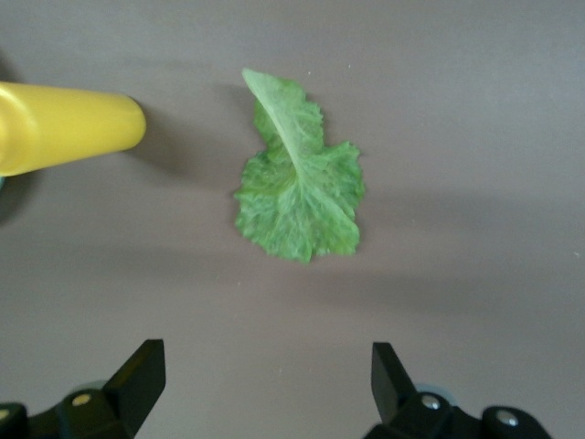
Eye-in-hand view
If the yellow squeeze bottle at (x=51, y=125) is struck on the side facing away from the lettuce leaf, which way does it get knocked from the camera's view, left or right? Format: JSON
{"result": "right"}
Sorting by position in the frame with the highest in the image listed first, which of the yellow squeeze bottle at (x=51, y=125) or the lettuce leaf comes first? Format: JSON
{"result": "the yellow squeeze bottle"}
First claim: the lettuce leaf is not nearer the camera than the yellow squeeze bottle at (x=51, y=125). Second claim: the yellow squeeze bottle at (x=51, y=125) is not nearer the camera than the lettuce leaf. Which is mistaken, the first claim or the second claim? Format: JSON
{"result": "the second claim"}
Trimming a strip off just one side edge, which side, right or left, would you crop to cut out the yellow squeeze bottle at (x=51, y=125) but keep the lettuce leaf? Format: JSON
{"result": "left"}
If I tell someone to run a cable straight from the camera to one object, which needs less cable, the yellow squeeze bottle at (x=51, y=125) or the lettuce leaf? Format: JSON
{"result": "the yellow squeeze bottle"}
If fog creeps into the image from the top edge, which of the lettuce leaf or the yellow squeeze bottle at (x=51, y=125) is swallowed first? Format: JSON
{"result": "the yellow squeeze bottle"}
